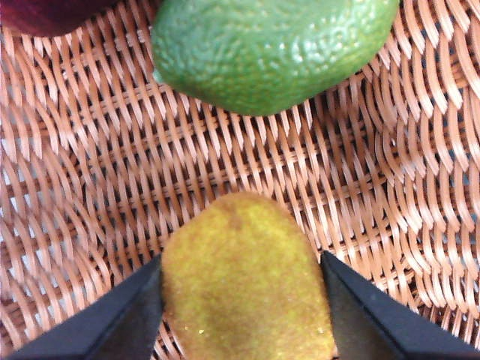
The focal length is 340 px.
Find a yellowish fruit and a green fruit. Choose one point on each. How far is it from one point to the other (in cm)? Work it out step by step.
Yellowish fruit: pixel (244, 284), depth ≈ 10.0 cm
Green fruit: pixel (269, 44), depth ≈ 10.2 cm
Difference across the image ≈ 7.2 cm
Depth difference = 10.2 - 10.0 = 0.2 cm
Straight-line distance = √(difference across the image² + depth difference²) = √(7.2² + 0.2²) = 7.2 cm
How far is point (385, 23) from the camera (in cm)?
10.4
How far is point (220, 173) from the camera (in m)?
0.15
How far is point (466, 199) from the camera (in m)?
0.13
